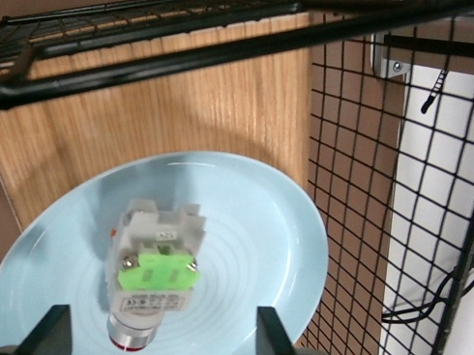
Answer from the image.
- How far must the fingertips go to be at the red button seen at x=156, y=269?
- 0.028 m
